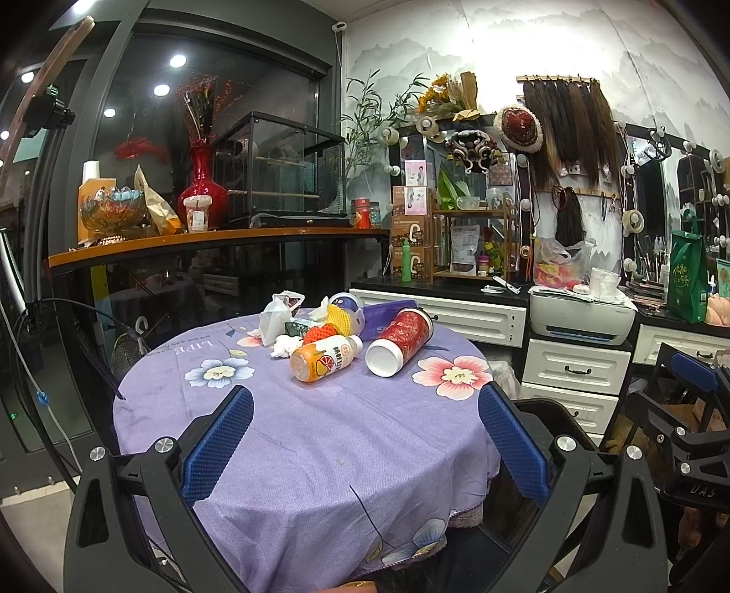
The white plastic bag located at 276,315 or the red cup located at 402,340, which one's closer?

red cup

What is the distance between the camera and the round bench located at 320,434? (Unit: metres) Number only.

0.32

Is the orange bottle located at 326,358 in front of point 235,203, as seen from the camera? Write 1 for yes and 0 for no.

1

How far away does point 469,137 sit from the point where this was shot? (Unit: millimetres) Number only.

1020

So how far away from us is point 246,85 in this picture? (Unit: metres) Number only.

1.13

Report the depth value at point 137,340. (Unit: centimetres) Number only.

76

